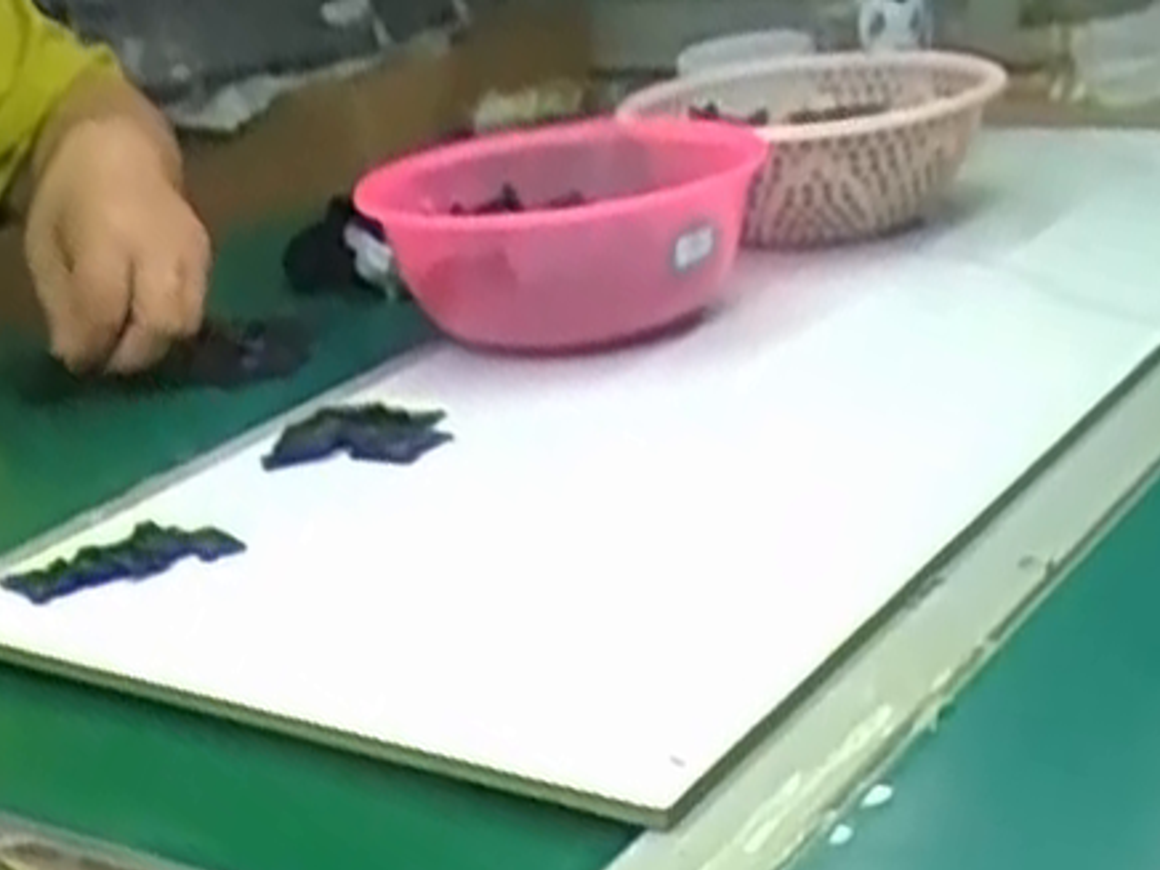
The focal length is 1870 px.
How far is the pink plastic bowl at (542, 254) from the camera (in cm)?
94.3
